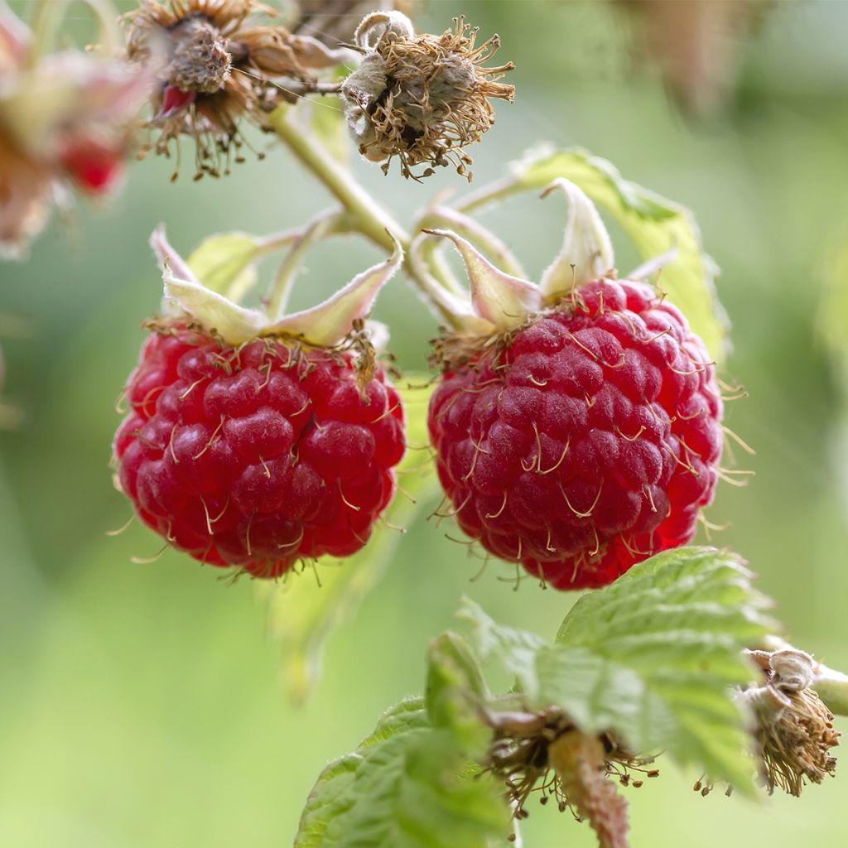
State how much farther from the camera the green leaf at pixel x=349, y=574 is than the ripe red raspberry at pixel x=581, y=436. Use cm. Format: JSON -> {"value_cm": 2.9}
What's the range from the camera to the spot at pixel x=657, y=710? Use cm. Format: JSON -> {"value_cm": 7.8}
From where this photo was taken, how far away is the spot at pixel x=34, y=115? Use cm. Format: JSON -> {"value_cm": 7.5}
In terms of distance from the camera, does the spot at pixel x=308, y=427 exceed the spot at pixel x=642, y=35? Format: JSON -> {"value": false}
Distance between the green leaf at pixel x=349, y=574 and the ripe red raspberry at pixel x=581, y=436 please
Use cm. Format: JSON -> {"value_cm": 3.3}
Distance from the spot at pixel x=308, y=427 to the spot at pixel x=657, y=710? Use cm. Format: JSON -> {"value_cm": 2.8}
